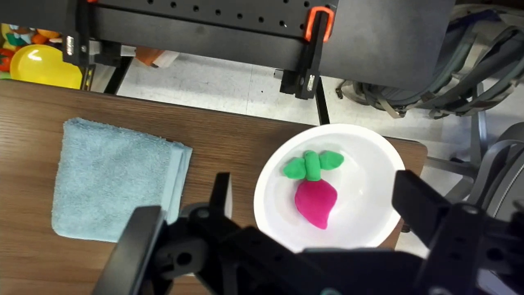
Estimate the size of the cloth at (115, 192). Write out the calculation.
Real span ≈ 16.7 cm
Opposite edges: (105, 241), (129, 129)
Span in pixels = √((129 − 105)² + (241 − 129)²) = 115 px
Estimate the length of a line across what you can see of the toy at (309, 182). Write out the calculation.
Real span ≈ 9.9 cm
Opposite edges: (304, 216), (315, 152)
Span in pixels = √((315 − 304)² + (216 − 152)²) = 65 px
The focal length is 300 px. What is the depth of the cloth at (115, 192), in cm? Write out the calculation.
Distance from the camera = focal length × real span / span in pixels = 300 × 16.7 / 115 = 43.6 cm
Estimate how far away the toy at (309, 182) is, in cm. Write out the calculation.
Distance from the camera = focal length × real span / span in pixels = 300 × 9.9 / 65 = 45.7 cm
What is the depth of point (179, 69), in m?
1.130
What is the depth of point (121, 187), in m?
0.419
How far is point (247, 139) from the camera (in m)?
0.444
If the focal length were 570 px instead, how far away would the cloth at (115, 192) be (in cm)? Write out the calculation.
Distance from the camera = focal length × real span / span in pixels = 570 × 16.7 / 115 = 82.8 cm
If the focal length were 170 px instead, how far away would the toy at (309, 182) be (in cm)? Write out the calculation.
Distance from the camera = focal length × real span / span in pixels = 170 × 9.9 / 65 = 25.9 cm
